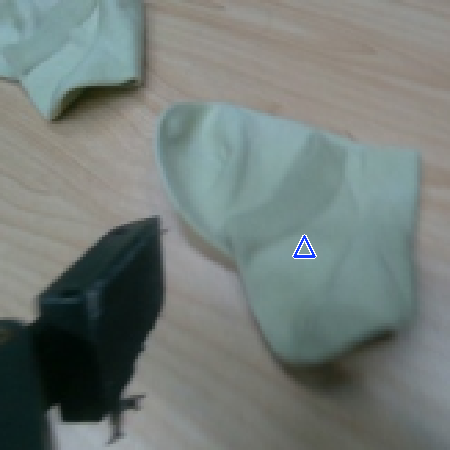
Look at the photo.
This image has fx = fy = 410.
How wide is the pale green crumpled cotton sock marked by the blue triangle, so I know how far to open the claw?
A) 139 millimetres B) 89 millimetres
B
